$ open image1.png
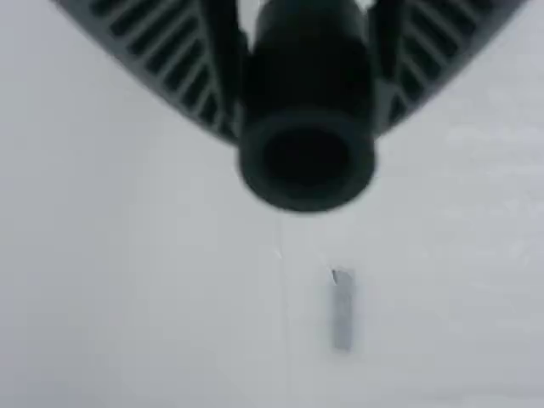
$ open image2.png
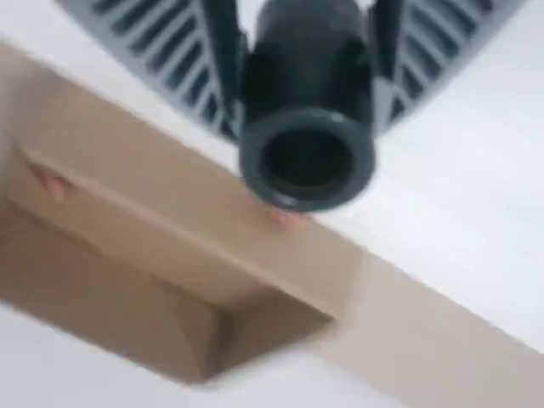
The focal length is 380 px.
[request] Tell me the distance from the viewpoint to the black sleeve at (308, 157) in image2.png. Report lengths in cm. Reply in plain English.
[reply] Close to 12.8 cm.
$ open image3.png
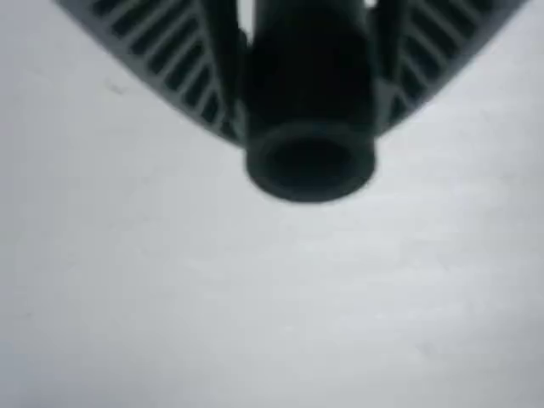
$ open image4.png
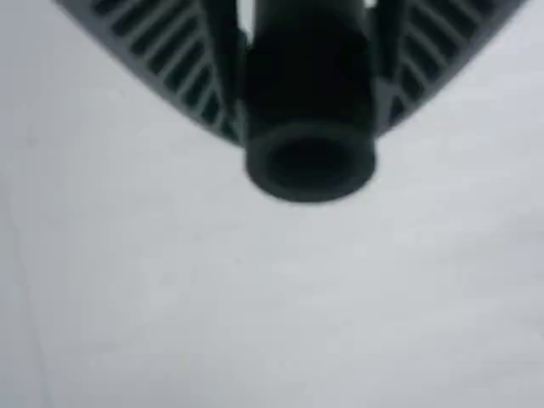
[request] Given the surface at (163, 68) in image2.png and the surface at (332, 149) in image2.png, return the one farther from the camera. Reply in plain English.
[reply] The surface at (332, 149) in image2.png is farther.
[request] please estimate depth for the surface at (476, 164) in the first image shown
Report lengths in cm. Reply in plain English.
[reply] About 23.8 cm.
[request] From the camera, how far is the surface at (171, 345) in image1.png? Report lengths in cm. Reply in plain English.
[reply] Close to 26.4 cm.
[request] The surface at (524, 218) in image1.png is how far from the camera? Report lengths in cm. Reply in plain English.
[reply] Roughly 23.9 cm.
